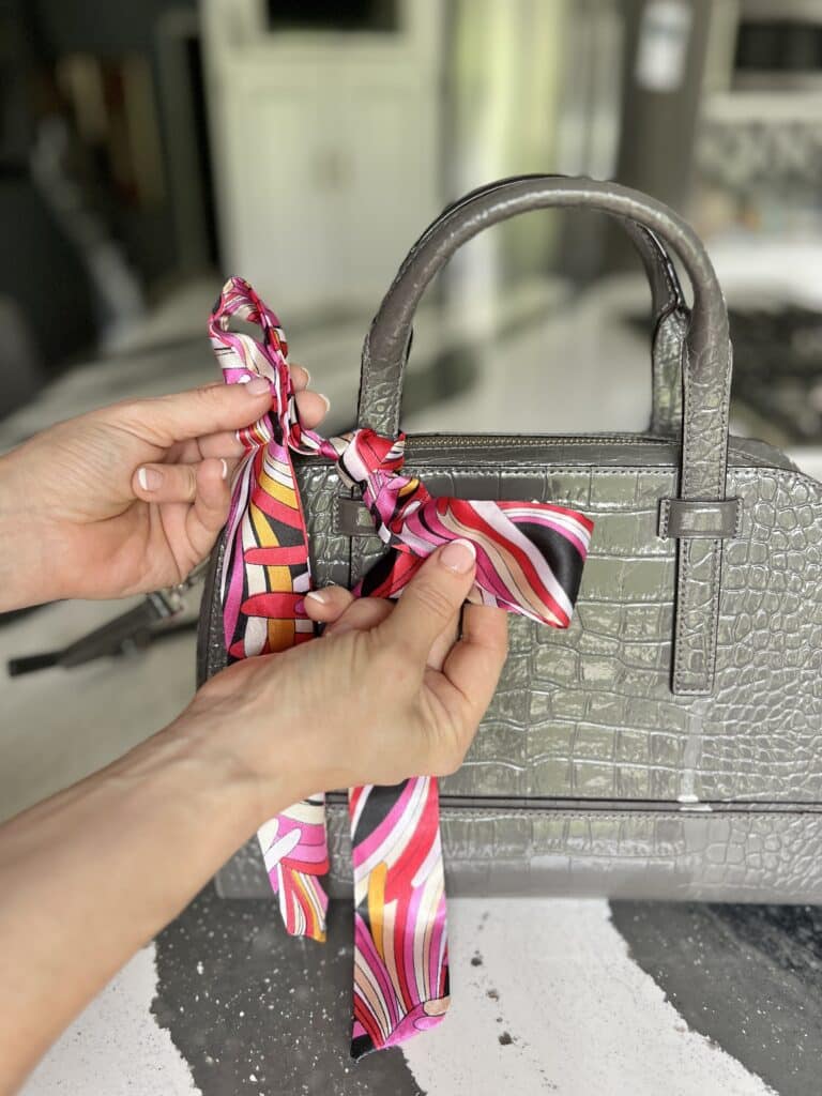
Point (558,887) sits 448 millimetres from the camera.
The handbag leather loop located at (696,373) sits 386 millimetres from the camera.
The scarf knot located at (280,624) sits 405 millimetres from the camera.
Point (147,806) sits 325 millimetres from the camera.
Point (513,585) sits 383 millimetres from the camera.
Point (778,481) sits 401 millimetres from the camera.
